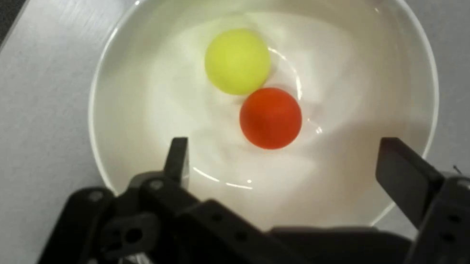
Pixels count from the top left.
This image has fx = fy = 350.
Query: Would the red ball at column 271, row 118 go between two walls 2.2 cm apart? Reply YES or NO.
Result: NO
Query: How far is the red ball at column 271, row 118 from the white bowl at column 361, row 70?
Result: 60 mm
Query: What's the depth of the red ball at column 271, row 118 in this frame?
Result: 214 mm
